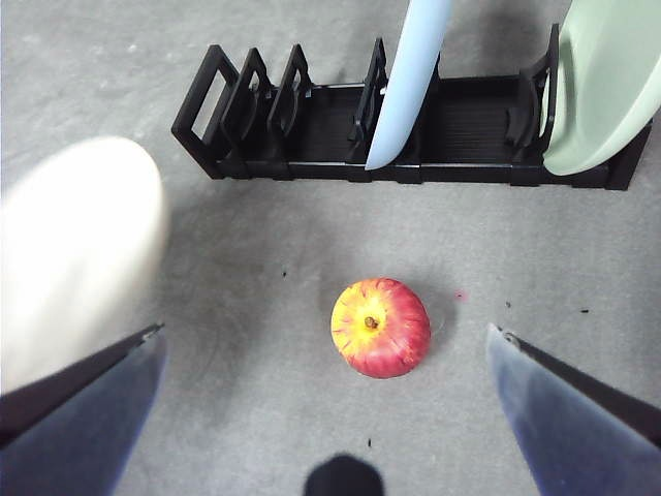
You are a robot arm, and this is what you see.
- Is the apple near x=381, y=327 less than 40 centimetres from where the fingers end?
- Yes.
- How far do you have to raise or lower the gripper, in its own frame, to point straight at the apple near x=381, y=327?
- 9.6 centimetres down.
